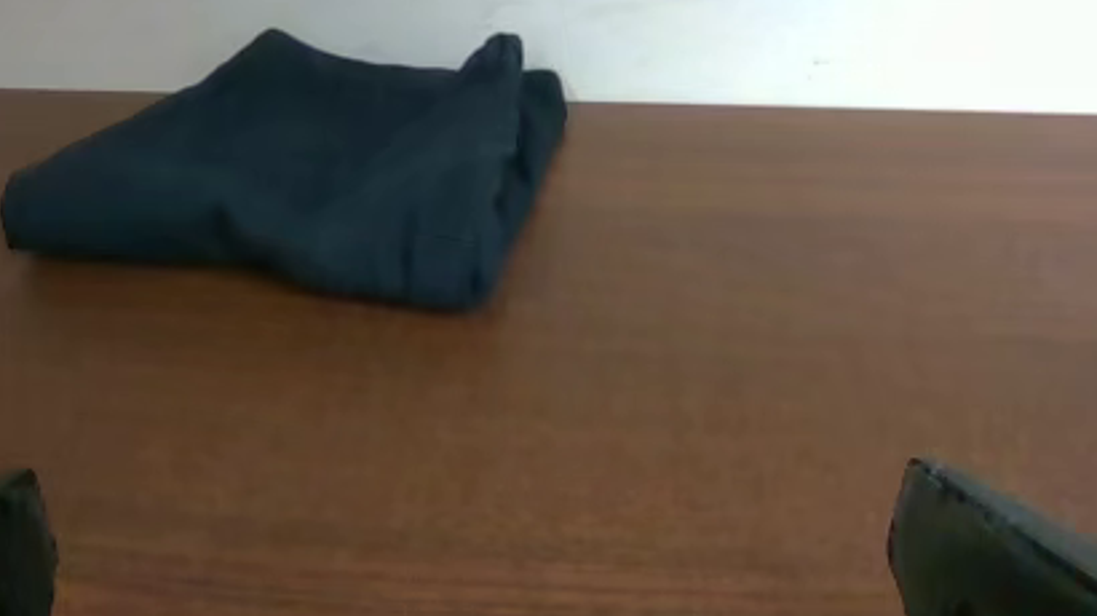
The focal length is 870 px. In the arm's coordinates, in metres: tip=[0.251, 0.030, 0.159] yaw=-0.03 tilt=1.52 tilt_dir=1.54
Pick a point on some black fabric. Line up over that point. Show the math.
Black fabric: pixel (335, 172)
Spot straight below the gripper: below the picture
Error right in the picture: about -0.081 m
Error up in the picture: about 0.356 m
Picture right, in the arm's axes = (cos(yaw), sin(yaw)) = (cos(-0.03), sin(-0.03)) = (1.000, -0.030)
Picture up, in the arm's axes = (-sin(yaw), cos(yaw)) = (0.030, 1.000)
Move = error right * picture right + error up * picture up = -0.081 * (1.000, -0.030) + 0.356 * (0.030, 1.000) = (-0.070, 0.358) m
Goal = tip + move = (0.251, 0.030) + (-0.070, 0.358) = (0.181, 0.388) m
Length of the move = sqrt((-0.070)^2 + 0.358^2) = 0.365 m
Lined up to begin with (within 0.02 m)? 0.365 >= 0.02, so no
